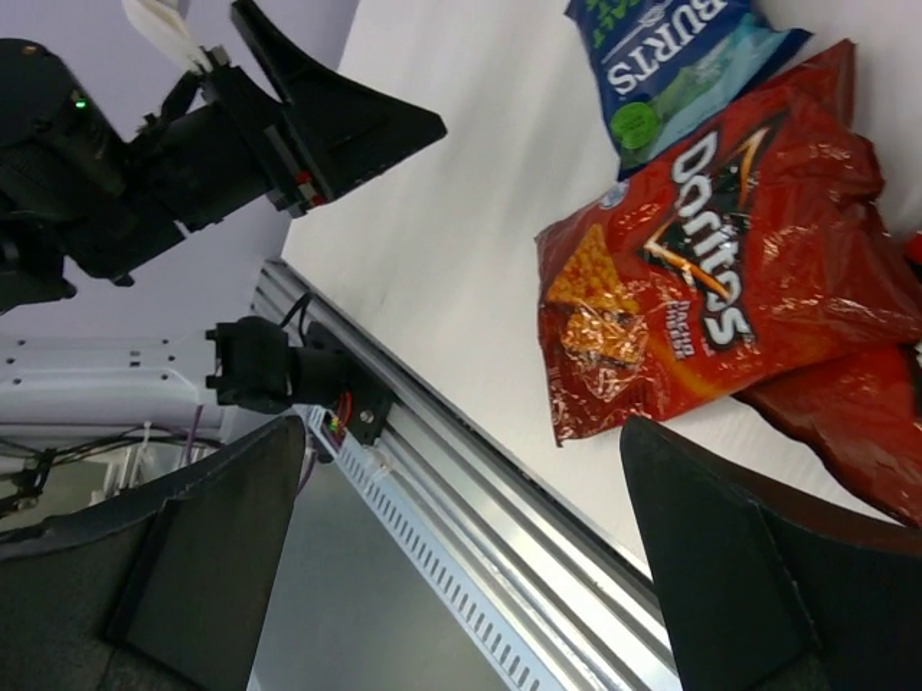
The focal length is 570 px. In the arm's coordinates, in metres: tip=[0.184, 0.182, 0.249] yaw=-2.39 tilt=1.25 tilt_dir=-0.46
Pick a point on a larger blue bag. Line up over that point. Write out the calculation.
Larger blue bag: pixel (670, 61)
Going straight down, the gripper lands at: (778, 450)
Gap right in the image ~ -0.016 m
Gap up in the image ~ 0.233 m
Image right, in the arm's axes = (cos(yaw), sin(yaw)) = (cos(-2.39), sin(-2.39)) = (-0.731, -0.683)
Image up, in the arm's axes = (-sin(yaw), cos(yaw)) = (0.683, -0.731)
Move = gap right * image right + gap up * image up = -0.016 * (-0.731, -0.683) + 0.233 * (0.683, -0.731) = (0.171, -0.159) m
New position = tip + move = (0.184, 0.182) + (0.171, -0.159) = (0.355, 0.023) m
Length of the move = sqrt(0.171**2 + (-0.159)**2) = 0.233 m
Lined up before the move (within 0.02 m)? 0.233 >= 0.02, so no
